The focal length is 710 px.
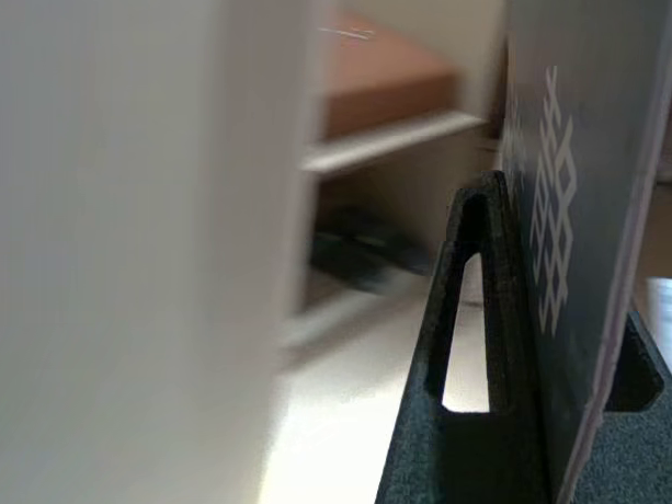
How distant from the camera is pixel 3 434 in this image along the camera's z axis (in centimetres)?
64.2

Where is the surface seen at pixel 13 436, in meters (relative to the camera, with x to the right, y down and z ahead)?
(-0.266, 0.155, 0.651)

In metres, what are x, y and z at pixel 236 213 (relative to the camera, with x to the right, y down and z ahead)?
(-0.088, -0.036, 0.675)

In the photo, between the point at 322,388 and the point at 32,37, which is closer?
the point at 32,37

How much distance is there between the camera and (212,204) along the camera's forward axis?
2.143 ft

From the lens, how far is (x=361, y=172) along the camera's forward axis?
162.1cm

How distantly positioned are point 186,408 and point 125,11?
0.425 m

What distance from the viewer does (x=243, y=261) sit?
71.6cm

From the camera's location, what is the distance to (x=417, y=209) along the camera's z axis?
5.070ft

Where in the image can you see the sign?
(600, 93)

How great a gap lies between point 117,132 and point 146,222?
89 mm

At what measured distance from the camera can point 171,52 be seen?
54.6 cm

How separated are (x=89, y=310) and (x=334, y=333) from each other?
0.762 m

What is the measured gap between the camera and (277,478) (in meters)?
1.130

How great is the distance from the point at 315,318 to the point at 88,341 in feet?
2.389

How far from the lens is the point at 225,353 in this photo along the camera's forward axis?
774 millimetres

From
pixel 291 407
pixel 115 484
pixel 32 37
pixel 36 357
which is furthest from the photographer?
pixel 291 407

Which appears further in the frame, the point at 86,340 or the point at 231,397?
the point at 231,397
